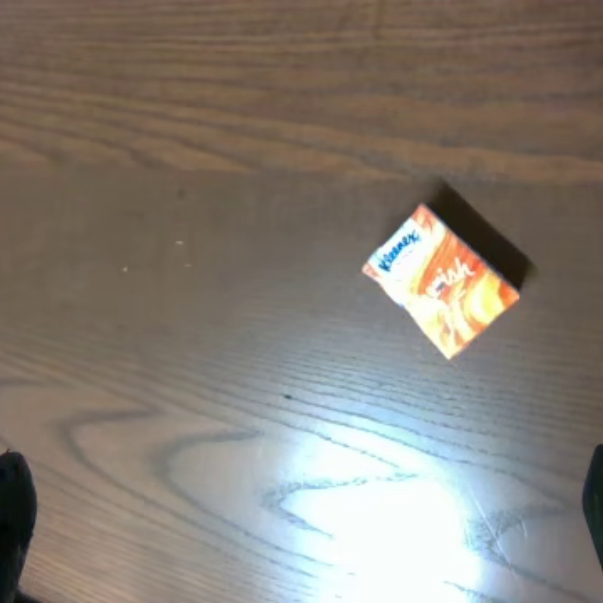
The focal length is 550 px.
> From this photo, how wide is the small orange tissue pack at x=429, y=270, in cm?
Something like 4.7 cm.
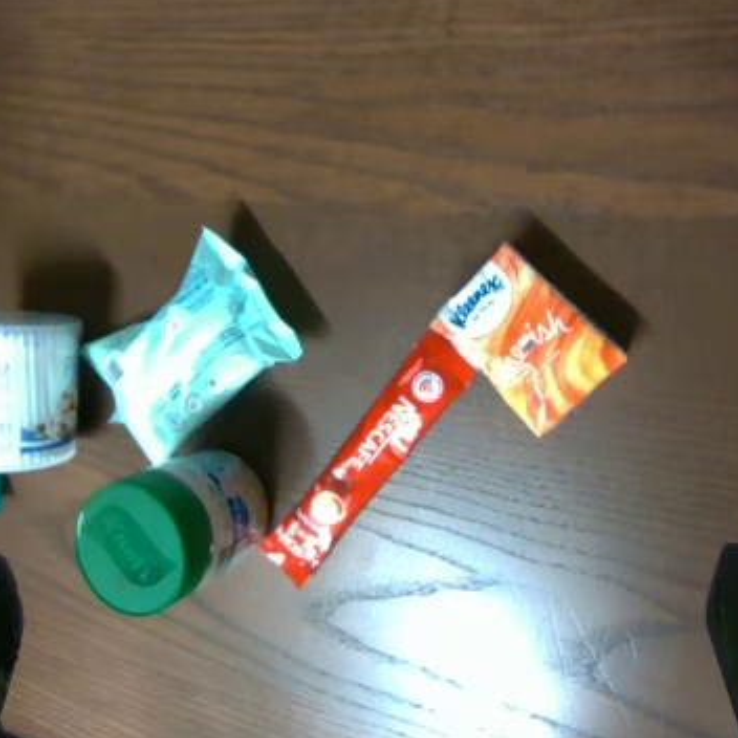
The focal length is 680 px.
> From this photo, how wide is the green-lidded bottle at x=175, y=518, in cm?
Something like 6.0 cm.
